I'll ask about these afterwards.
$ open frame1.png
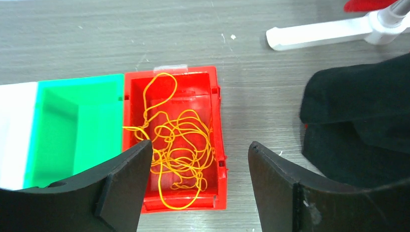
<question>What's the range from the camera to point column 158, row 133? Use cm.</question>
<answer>32.8 cm</answer>
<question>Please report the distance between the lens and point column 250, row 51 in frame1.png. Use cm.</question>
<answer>36.5 cm</answer>
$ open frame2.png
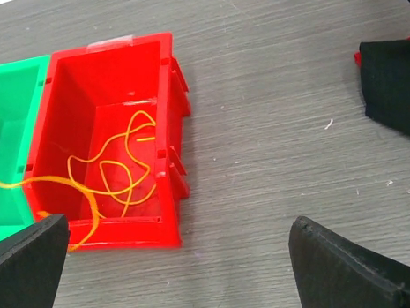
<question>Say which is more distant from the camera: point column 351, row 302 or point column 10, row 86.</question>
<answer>Point column 10, row 86</answer>
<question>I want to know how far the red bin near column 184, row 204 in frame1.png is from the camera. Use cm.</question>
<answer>26.4 cm</answer>
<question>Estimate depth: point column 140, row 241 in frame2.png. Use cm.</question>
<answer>29.9 cm</answer>
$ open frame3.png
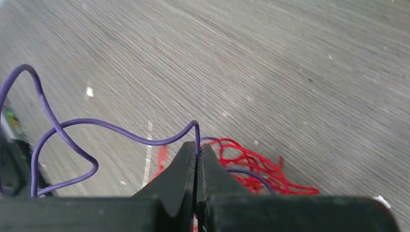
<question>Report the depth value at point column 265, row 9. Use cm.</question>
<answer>23.7 cm</answer>
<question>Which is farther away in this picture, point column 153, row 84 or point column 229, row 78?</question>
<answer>Point column 153, row 84</answer>
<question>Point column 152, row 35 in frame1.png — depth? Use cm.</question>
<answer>38.5 cm</answer>
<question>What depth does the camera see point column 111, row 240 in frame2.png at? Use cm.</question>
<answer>30.3 cm</answer>
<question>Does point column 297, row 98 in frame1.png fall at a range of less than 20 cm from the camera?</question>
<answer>Nope</answer>
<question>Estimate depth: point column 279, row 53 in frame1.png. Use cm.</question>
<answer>36.1 cm</answer>
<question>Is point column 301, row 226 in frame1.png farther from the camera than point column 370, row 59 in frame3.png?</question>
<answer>Nope</answer>
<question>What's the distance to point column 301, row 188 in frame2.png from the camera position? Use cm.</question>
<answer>32.8 cm</answer>
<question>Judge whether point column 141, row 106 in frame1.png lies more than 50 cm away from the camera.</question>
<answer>Nope</answer>
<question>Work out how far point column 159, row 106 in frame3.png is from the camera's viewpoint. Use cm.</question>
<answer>26.5 cm</answer>
